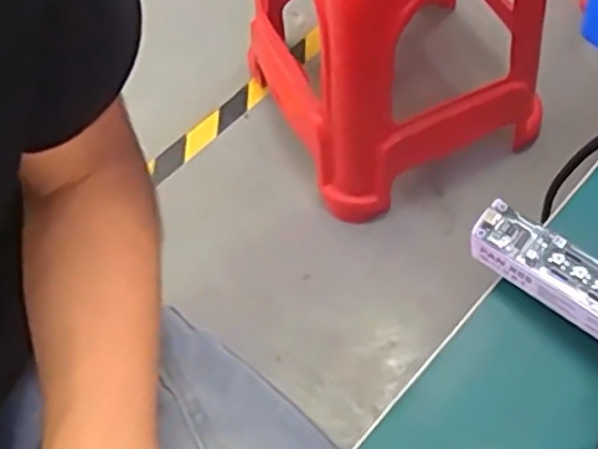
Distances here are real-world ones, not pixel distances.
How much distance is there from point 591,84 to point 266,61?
1.846 ft

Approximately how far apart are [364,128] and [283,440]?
0.688 m

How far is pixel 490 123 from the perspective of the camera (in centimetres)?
119.3

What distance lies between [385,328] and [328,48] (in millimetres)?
445

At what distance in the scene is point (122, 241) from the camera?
16.93 inches

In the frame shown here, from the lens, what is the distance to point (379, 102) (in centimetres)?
105.1

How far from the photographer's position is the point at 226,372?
506 mm

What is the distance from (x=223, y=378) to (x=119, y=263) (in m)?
0.119

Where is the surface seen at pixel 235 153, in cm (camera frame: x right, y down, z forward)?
(-11.3, -13.4, 139.5)

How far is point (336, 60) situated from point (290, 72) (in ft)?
0.651

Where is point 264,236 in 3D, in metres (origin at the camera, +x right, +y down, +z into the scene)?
(-0.055, 0.018, 1.316)

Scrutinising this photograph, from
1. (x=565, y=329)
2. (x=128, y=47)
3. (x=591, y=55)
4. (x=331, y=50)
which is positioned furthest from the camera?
(x=591, y=55)

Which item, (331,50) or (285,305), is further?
(285,305)

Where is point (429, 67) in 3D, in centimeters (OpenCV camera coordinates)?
(26.1, -31.5, 143.7)

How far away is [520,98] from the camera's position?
3.883 ft

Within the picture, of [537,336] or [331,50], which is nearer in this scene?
[537,336]

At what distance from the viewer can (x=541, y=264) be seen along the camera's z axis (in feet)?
1.105

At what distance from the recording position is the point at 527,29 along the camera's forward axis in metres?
1.168

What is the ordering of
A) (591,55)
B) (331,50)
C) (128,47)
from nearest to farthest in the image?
(128,47), (331,50), (591,55)

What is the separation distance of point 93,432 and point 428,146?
90.4cm

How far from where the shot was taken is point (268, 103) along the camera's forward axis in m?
1.404

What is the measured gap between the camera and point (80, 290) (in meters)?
0.407

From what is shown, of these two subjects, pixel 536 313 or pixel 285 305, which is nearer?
pixel 536 313
